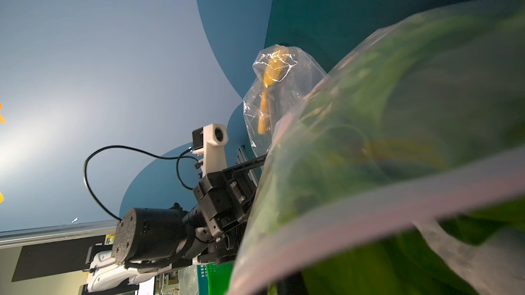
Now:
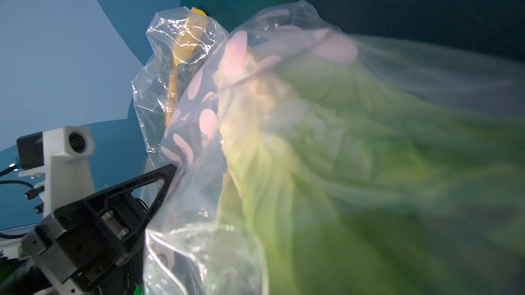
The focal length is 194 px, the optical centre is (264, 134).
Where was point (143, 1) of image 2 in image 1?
[237, 50]
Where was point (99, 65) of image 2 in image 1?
[210, 98]
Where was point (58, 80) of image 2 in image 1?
[188, 111]
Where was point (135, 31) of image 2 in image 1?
[232, 71]
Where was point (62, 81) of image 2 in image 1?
[189, 111]
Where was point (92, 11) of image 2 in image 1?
[208, 64]
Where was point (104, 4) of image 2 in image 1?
[215, 58]
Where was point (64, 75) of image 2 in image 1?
[191, 107]
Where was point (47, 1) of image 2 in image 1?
[187, 62]
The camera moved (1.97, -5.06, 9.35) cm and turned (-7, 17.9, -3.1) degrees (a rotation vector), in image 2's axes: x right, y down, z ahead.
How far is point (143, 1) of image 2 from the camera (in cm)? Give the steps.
In image 1: (237, 50)
Lens distortion: small, but non-square pixels can throw off triangulation
Estimated depth: about 40.9 cm
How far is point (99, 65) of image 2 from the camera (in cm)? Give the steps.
In image 1: (210, 98)
Lens distortion: small
Without the rotation = (210, 98) rotated by (7, -17.9, 3.1) degrees = (136, 59)
Parallax in x = 136 - 99 = 37 px
Pixels from centre = 136 - 264 = -128 px
Depth = (focal length * move right - pixels from centre * move ahead) / parallax = (194 * 1.97 - (-128) * 9.35) / 37 = (382.18 - (-1196.8)) / 37 = 1578.98 / 37 = 42.7 cm
